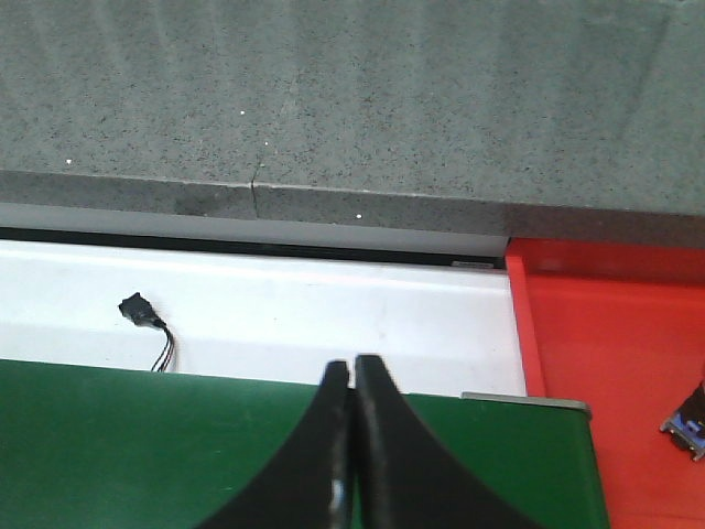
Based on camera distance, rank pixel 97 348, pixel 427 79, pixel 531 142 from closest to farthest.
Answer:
pixel 97 348, pixel 531 142, pixel 427 79

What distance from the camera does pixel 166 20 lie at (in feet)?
2.237

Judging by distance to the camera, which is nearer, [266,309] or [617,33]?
[266,309]

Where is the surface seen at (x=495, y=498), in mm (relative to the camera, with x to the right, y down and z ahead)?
(17, 30, 66)

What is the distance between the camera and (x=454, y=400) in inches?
13.22

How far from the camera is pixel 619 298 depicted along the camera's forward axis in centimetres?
47.3

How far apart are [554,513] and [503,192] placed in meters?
0.241

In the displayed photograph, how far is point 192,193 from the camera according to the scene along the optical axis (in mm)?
465

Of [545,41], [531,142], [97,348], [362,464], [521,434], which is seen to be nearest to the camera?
[362,464]

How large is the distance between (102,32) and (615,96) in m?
0.588

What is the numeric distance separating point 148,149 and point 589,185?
38.3cm

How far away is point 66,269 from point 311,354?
256 mm

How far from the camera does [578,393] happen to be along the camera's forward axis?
40.8cm

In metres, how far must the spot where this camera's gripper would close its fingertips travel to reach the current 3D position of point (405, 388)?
0.314

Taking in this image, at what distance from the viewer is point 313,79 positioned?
22.62 inches

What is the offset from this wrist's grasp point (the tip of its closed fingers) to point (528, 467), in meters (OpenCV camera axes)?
(0.097, 0.090, 0.191)

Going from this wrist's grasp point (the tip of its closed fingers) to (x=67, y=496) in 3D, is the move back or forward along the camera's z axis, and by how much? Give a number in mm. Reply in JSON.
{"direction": "forward", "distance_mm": 185}

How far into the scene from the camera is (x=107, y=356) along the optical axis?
44.5cm

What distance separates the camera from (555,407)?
332 mm

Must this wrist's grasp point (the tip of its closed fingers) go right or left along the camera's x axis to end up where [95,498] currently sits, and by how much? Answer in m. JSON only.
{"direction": "left", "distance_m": 0.145}

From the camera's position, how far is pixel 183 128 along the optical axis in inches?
20.18

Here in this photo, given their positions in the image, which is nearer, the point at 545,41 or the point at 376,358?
the point at 376,358

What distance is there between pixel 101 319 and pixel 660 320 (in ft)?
1.561

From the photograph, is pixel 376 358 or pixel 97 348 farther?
pixel 97 348

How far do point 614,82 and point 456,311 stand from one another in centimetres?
30.4

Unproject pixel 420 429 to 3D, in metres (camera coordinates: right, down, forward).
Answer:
(0.010, 0.027, 0.084)

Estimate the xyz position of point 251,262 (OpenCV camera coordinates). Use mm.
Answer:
(-100, 9, 519)
